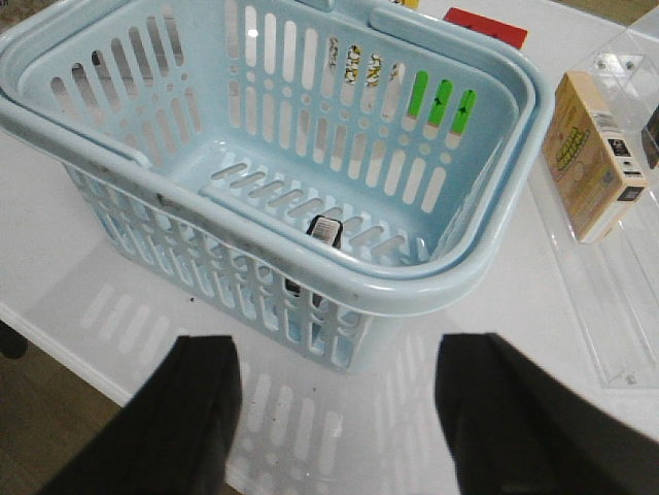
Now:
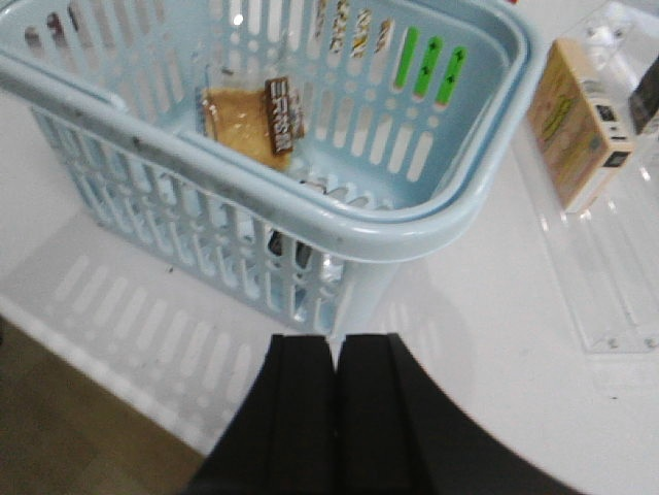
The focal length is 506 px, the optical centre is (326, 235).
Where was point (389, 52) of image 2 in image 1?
[403, 91]
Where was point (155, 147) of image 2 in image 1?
[179, 204]
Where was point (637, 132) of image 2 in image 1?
[651, 166]
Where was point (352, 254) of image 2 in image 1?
[368, 308]
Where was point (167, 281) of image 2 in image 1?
[188, 309]
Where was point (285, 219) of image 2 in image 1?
[302, 274]
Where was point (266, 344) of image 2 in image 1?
[284, 375]
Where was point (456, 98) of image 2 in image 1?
[467, 139]
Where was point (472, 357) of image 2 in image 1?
hidden
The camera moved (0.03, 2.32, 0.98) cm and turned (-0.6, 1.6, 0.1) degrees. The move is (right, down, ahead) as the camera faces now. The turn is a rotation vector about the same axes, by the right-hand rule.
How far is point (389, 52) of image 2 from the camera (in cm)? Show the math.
In image 1: (403, 91)
Lens distortion: small
With the camera's turn undone = (403, 91) rotated by (0.6, -1.6, -0.1) degrees = (389, 86)
Shift in y = 86 - 52 = 34 px
Pixels from centre = 86 - 235 = -149 px
Depth = (focal length * move down - pixels from centre * move ahead) / shift = (506 * 2.32 - (-149) * 0.98) / 34 = (1173.92 - (-146.02)) / 34 = 1319.94 / 34 = 38.8 cm
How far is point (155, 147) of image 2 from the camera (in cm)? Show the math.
In image 1: (179, 204)
Lens distortion: small
With the camera's turn undone = (179, 204) rotated by (0.6, -1.6, -0.1) degrees = (163, 199)
Shift in y = 199 - 147 = 52 px
Pixels from centre = 199 - 235 = -36 px
Depth = (focal length * move down - pixels from centre * move ahead) / shift = (506 * 2.32 - (-36) * 0.98) / 52 = (1173.92 - (-35.28)) / 52 = 1209.2 / 52 = 23.3 cm
